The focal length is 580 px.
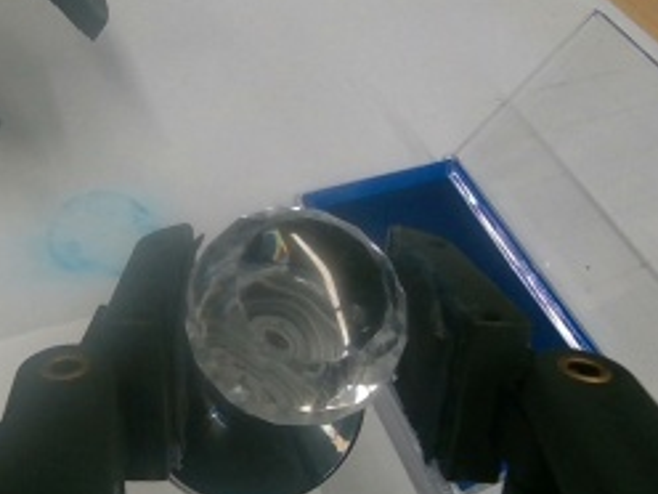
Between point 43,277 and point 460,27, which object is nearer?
point 43,277

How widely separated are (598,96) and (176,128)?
18.8cm

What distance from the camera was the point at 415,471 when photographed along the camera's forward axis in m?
0.217

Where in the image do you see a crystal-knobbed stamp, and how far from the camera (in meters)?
[293, 320], 0.087 meters

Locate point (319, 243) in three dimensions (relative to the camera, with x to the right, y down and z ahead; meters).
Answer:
(-0.002, -0.001, 0.092)

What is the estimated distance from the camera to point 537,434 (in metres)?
0.071

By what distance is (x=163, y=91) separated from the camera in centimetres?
29.4

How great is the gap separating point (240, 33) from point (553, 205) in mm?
197

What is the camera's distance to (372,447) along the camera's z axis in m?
0.218

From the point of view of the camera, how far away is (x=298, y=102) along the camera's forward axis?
0.314 m

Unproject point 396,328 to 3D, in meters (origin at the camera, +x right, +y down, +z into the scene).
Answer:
(0.010, 0.012, 0.087)

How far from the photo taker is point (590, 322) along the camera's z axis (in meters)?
0.277

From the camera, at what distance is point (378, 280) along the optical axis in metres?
0.090

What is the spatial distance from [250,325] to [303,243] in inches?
0.62

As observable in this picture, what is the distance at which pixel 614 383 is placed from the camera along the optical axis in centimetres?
7.2

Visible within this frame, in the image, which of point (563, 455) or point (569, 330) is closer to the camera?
point (563, 455)

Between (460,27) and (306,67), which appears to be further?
(460,27)
